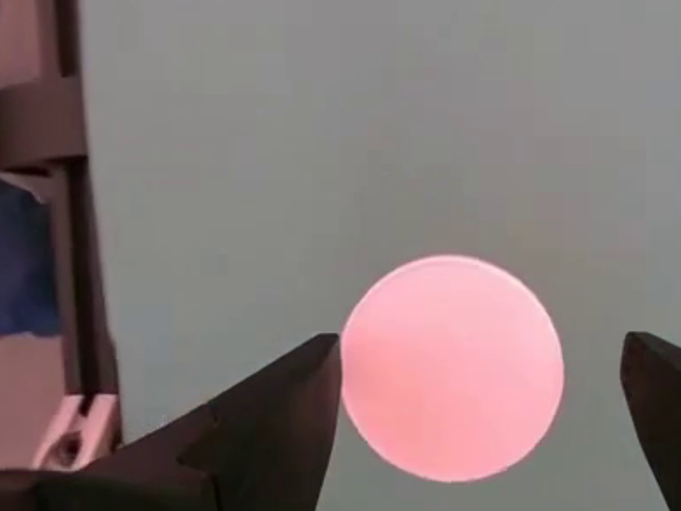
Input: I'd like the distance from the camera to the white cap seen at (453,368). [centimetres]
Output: 10.3 cm
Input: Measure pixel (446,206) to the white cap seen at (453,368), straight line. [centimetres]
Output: 7.8 cm
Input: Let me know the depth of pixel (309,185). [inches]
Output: 7.1 in
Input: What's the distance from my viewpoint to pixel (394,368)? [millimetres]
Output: 106 mm
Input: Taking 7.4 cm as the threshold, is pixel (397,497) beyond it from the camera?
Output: yes
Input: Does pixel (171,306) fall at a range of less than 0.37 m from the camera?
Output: yes
